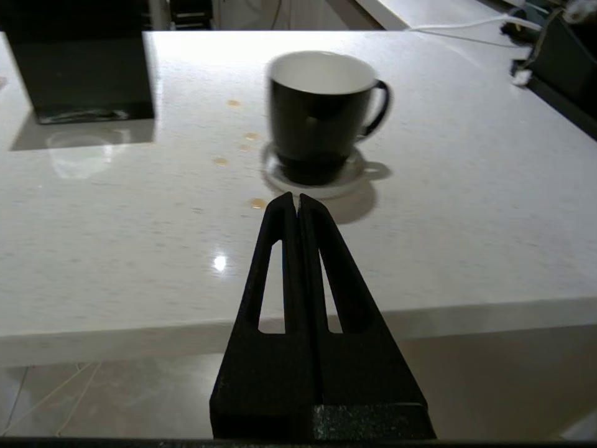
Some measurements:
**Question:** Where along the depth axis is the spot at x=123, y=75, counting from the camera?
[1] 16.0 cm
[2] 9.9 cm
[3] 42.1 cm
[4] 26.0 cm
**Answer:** [3] 42.1 cm

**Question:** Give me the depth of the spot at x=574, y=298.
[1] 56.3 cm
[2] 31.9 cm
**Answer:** [2] 31.9 cm

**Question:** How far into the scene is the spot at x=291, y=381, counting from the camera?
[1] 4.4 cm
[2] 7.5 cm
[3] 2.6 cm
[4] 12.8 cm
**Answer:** [2] 7.5 cm

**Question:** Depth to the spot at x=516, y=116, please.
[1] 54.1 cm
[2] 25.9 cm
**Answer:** [1] 54.1 cm

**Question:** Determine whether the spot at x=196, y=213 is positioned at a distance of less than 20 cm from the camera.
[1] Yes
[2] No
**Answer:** [2] No

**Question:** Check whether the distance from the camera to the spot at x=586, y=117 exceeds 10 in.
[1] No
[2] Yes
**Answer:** [2] Yes

